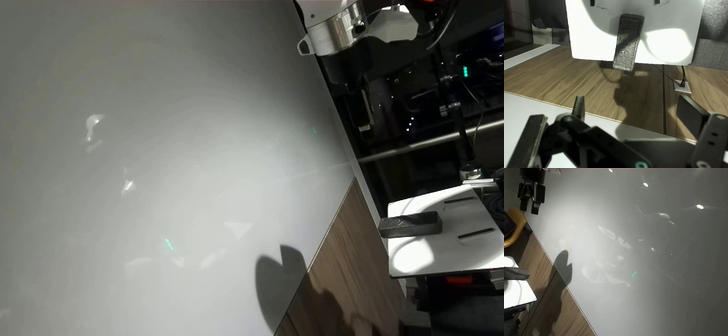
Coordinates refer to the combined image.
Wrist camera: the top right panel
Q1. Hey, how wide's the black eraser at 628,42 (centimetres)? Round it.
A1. 5 centimetres

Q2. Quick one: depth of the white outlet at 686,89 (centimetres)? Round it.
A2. 92 centimetres

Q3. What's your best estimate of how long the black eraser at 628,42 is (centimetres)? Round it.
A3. 13 centimetres

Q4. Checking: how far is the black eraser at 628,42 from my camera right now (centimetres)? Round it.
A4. 39 centimetres

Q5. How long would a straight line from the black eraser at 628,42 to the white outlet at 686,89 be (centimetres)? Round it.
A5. 68 centimetres

